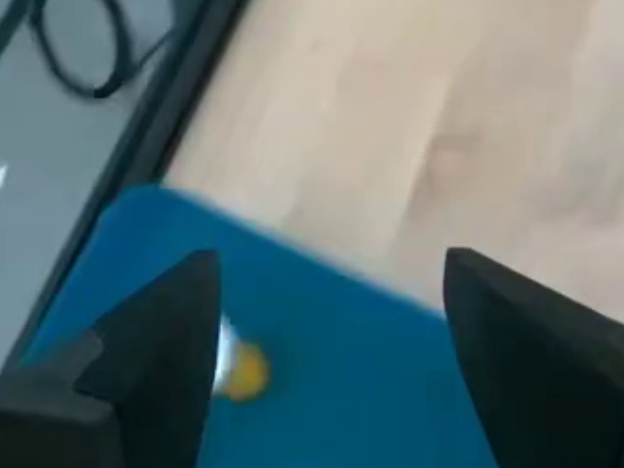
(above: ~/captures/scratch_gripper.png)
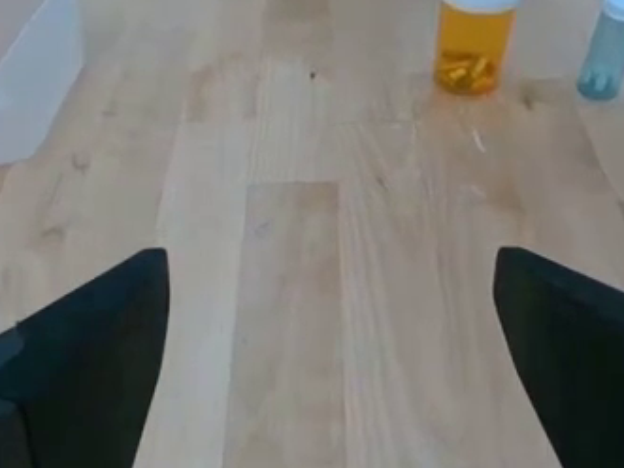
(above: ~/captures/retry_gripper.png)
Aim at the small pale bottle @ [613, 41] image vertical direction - Up
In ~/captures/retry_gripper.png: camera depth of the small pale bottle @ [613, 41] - 32.7 cm
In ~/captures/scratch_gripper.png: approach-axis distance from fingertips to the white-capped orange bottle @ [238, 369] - 7.2 cm
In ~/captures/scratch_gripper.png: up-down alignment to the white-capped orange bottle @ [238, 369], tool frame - Down by 7.5 cm
